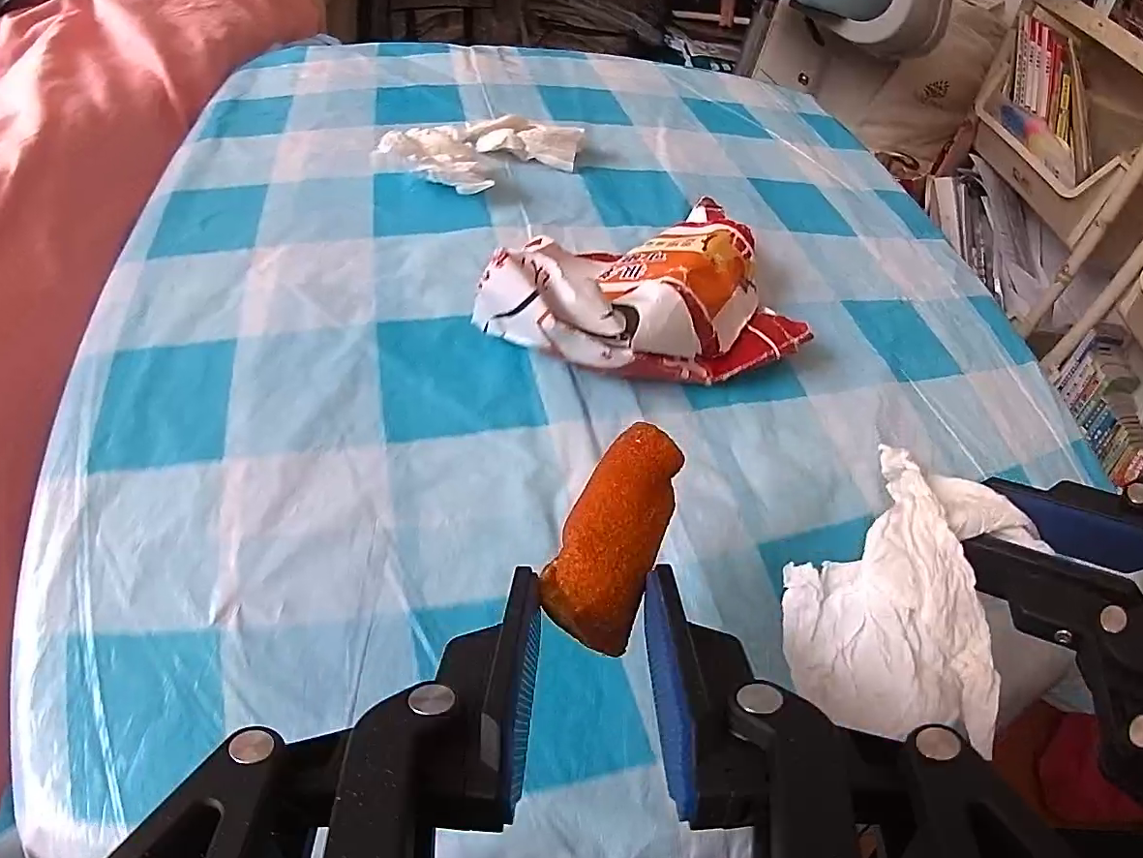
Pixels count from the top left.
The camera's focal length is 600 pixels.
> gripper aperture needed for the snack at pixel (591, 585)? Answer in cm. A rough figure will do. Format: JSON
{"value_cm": 2}
